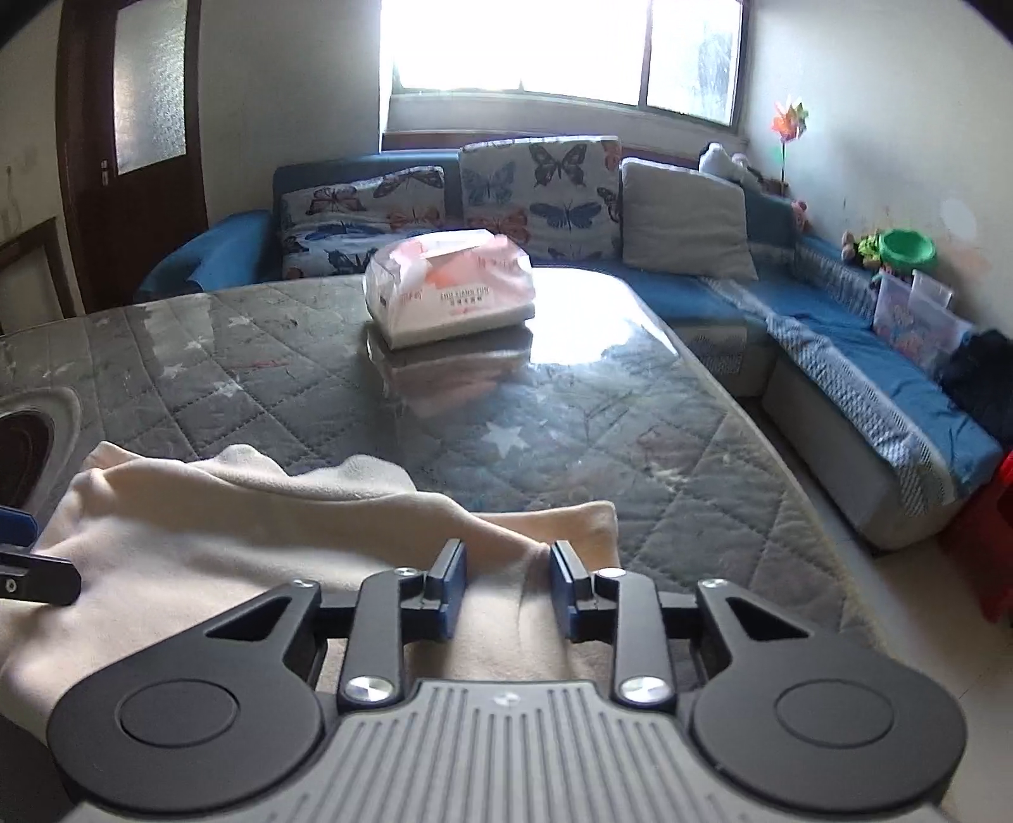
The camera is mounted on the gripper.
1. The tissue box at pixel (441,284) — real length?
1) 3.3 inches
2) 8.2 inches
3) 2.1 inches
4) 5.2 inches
4) 5.2 inches
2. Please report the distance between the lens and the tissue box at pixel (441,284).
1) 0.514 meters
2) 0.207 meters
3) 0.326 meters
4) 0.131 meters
3) 0.326 meters
